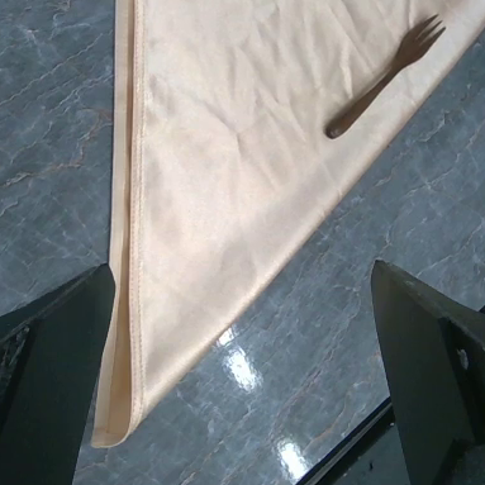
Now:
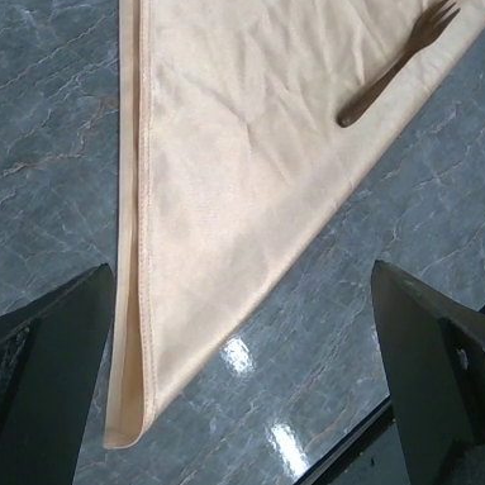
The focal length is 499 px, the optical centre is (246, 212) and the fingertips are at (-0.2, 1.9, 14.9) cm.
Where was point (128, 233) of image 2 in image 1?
[120, 236]
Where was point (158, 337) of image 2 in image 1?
[148, 337]
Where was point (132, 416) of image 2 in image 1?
[120, 415]
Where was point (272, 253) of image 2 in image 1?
[261, 259]
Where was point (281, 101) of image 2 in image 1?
[271, 113]
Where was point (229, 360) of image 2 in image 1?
[226, 363]
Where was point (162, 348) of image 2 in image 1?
[151, 348]
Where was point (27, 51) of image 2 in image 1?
[29, 67]
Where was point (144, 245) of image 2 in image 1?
[136, 248]
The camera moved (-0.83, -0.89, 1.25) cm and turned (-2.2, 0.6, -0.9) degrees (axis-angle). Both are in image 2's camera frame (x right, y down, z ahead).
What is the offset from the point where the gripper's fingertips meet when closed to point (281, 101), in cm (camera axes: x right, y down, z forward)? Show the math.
Match in image 1: (271, 113)
Lens distortion: small, but the parallax is too slight for a reliable depth
Depth by eye ≈ 35.8 cm
Right of the camera = (x − centre x) × depth ÷ focal length = (281 − 246) × 35.8 ÷ 499 = 2.5 cm
Down from the camera = (y − centre y) × depth ÷ focal length = (101 − 212) × 35.8 ÷ 499 = -8.0 cm
Offset = (right, down, depth) − fingertips = (2.5, -8.0, 35.8) − (-0.2, 1.9, 14.9) = (2.7, -9.9, 20.9) cm
Between the fingers? no
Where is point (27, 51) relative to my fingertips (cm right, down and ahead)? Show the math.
Match in image 1: (29, 67)
Lens distortion: small
With the camera's turn undone = (29, 67) rotated by (2.2, -0.6, 0.9) degrees = (23, 42)
Parallax in y = 42 − 51 = -9 px, too small to triangulate
Depth by eye ≈ 28.0 cm
Right of the camera ≈ -12.4 cm
Down from the camera ≈ -9.2 cm
Offset = (right, down, depth) − fingertips = (-12.4, -9.2, 28.0) − (-0.2, 1.9, 14.9) = (-12.2, -11.1, 13.1) cm
Between the fingers? no
